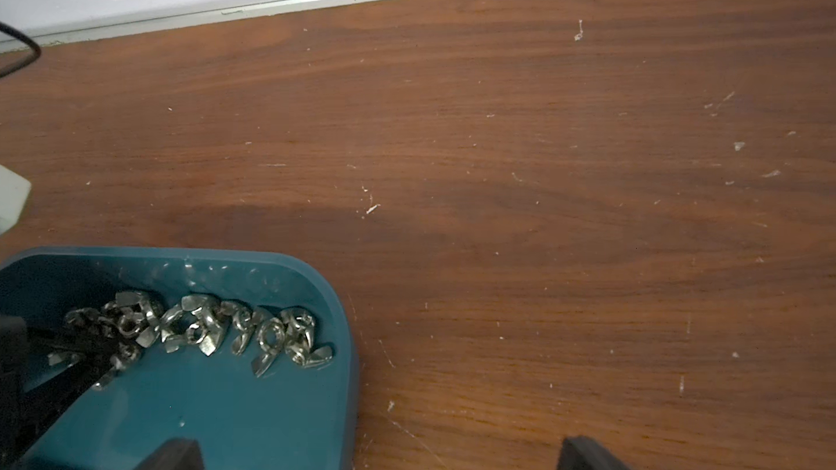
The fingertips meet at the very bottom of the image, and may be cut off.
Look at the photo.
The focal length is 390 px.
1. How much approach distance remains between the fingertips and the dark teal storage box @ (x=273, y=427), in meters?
Something like 0.095 meters.
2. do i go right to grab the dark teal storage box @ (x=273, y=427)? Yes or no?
No.
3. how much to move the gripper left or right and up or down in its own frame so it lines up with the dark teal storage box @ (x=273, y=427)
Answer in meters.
The gripper should go 0.053 meters to the left and 0.105 meters down.
